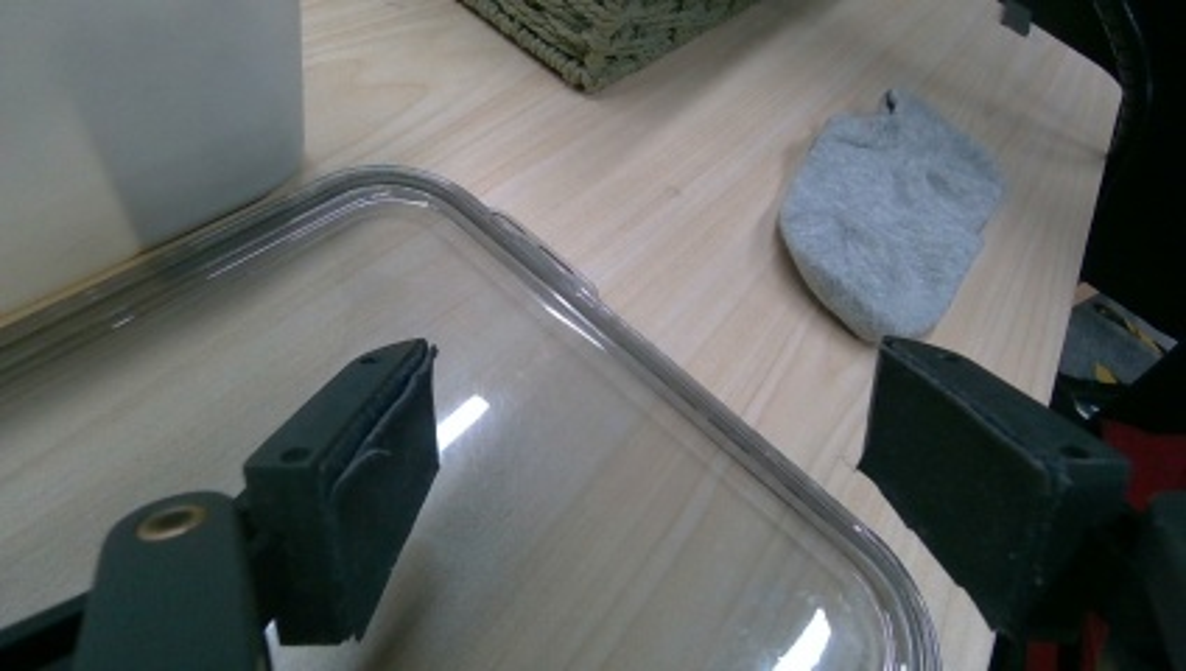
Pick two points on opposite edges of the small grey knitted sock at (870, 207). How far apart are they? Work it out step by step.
Physical size ≈ 7.1 cm
Endpoints: (799, 169), (969, 262)
Apparent size = √((969 - 799)² + (262 - 169)²) = 194 px
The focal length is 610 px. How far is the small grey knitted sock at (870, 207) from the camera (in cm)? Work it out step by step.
Depth = focal length · physical size / apparent size = 610 · 7.1 / 194 = 22.3 cm
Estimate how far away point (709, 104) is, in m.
0.252
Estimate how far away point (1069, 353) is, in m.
1.283
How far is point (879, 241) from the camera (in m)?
0.213
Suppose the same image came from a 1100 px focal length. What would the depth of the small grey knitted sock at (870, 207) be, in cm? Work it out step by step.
Depth = focal length · physical size / apparent size = 1100 · 7.1 / 194 = 40.3 cm
